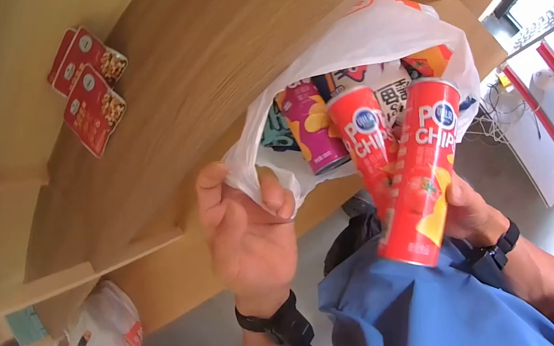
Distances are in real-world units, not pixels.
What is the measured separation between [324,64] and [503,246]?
337 mm

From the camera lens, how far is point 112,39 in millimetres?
430

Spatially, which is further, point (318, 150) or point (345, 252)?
point (345, 252)

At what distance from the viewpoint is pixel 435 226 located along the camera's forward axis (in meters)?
0.264

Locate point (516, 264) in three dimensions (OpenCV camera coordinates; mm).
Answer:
(305, 136, 283)

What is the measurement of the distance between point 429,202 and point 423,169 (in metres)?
0.035

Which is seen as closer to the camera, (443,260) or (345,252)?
(443,260)

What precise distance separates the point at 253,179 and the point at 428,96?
0.692ft

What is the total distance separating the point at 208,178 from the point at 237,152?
0.036m

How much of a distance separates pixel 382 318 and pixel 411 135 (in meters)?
0.237

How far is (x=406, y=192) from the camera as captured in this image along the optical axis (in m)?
0.278

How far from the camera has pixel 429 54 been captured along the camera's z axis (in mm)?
387

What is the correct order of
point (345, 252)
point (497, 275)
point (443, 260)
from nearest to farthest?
point (497, 275)
point (443, 260)
point (345, 252)

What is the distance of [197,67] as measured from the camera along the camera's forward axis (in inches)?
14.34

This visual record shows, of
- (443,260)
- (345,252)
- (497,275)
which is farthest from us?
(345,252)

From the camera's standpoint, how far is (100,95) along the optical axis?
420 millimetres

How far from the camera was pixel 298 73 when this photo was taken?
32.8cm

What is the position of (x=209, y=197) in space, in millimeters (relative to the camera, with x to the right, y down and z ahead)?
(-63, 23, 272)

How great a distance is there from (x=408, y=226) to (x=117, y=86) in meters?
0.473

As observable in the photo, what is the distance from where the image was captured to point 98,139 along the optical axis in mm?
457

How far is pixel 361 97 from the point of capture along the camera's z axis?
1.154ft

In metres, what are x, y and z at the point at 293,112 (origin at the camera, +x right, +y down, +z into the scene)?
(0.024, -0.087, 0.424)
